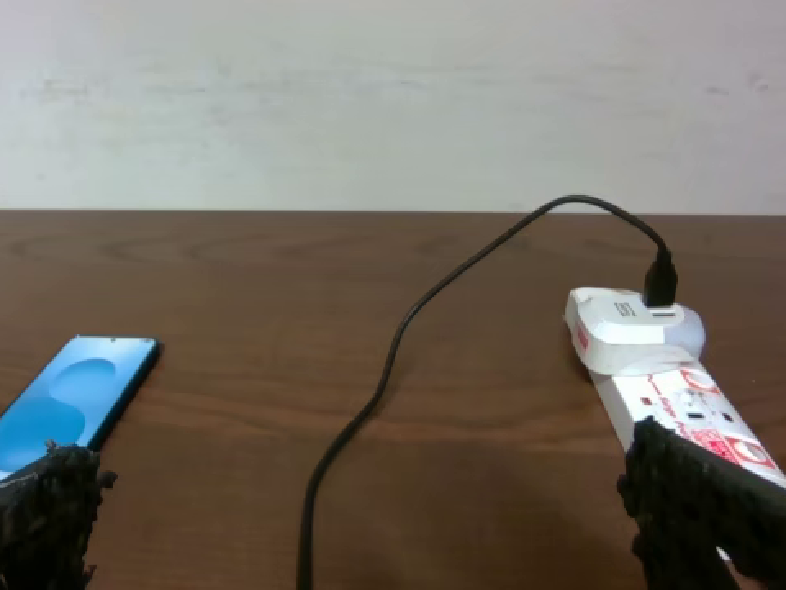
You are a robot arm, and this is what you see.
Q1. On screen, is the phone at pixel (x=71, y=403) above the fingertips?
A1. yes

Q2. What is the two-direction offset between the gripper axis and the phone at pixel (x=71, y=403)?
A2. 180 mm left; 139 mm down

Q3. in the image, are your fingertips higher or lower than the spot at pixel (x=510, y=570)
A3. higher

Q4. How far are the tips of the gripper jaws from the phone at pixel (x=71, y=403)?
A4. 310 mm

